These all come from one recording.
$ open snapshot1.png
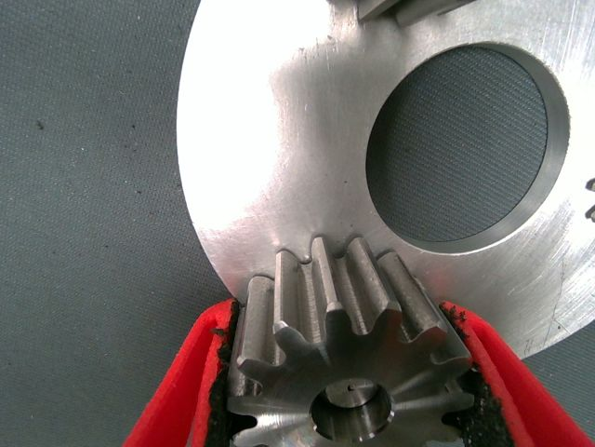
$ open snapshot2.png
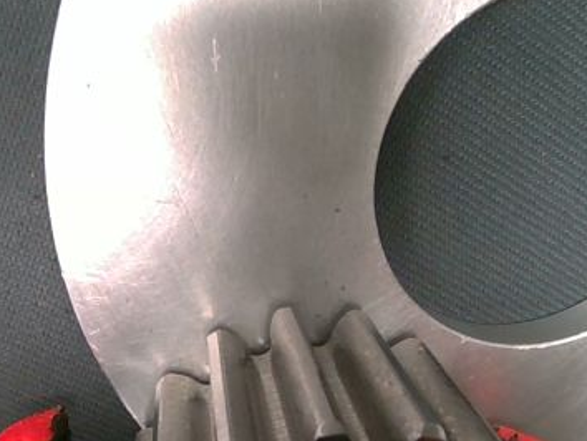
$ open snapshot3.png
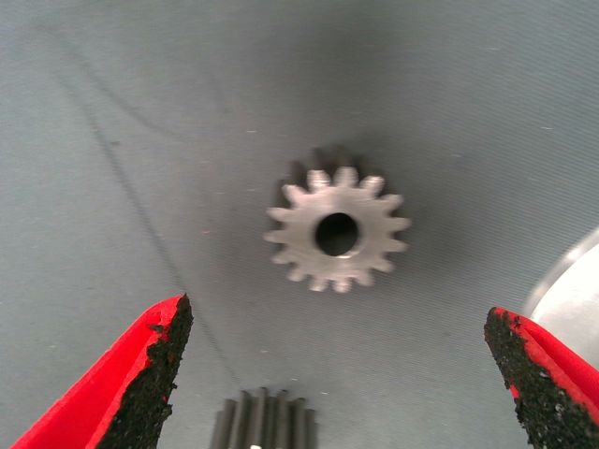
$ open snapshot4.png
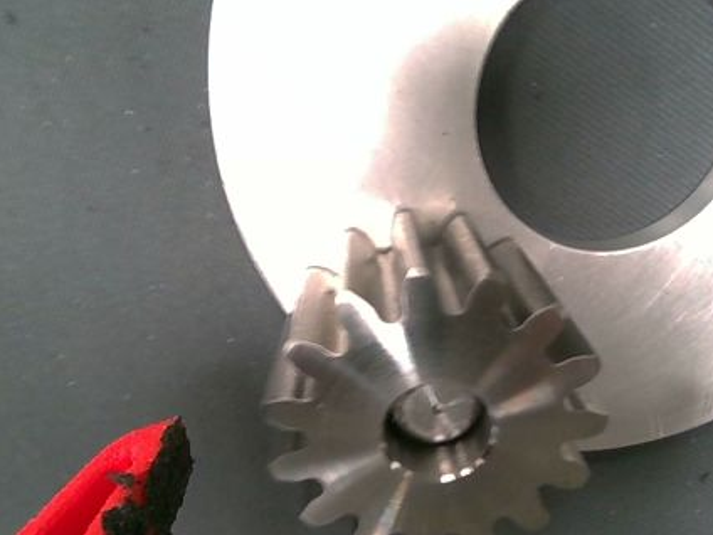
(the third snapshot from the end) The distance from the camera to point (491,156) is 99 millimetres.
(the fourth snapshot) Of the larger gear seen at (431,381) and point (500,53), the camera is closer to the larger gear seen at (431,381).
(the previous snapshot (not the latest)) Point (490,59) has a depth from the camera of 113 millimetres.
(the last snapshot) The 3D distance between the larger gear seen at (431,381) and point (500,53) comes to 59 millimetres.
